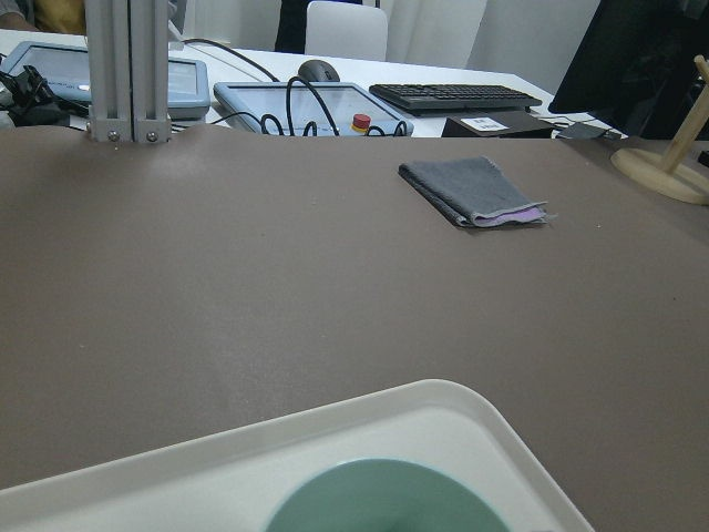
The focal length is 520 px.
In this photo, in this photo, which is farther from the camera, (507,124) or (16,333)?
(507,124)

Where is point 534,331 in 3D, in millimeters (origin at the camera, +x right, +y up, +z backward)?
(135, -47, -389)

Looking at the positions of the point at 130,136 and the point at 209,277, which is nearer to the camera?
the point at 209,277

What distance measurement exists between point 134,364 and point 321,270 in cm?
15.2

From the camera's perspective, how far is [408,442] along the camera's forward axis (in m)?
0.282

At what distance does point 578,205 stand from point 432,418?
405mm

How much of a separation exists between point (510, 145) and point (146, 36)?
1.602 feet

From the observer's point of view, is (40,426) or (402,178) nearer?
(40,426)

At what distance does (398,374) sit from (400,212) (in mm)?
209

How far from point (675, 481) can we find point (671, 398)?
0.077 metres

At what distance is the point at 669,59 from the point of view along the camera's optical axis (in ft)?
2.975

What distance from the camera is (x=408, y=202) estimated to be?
0.514 m

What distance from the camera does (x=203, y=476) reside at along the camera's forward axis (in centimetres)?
24.1

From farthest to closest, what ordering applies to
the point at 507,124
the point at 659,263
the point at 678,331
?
the point at 507,124 → the point at 659,263 → the point at 678,331

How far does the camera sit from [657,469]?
0.307m

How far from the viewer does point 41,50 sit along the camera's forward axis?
84.8 cm

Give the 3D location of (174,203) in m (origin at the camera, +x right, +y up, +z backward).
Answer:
(-0.147, 0.054, -0.419)

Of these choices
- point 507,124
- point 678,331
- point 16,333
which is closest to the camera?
point 16,333

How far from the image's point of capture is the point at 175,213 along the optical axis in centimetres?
40.8

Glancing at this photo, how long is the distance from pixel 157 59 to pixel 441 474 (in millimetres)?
402

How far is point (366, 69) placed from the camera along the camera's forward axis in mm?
1260

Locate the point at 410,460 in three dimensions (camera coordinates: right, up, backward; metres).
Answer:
(0.029, -0.101, -0.273)

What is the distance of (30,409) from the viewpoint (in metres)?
0.250
